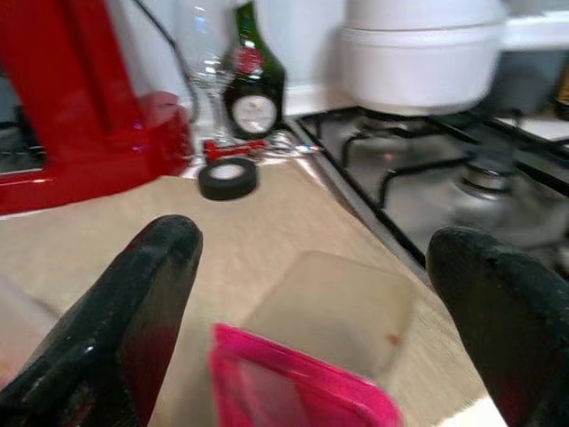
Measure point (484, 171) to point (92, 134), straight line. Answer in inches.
15.9 in
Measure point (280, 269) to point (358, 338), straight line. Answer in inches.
3.4 in
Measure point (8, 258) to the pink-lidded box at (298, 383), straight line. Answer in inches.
13.2 in
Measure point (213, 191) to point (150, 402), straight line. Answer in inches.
13.1 in
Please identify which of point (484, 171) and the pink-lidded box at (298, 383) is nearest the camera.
the pink-lidded box at (298, 383)
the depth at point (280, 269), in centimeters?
28.9 cm
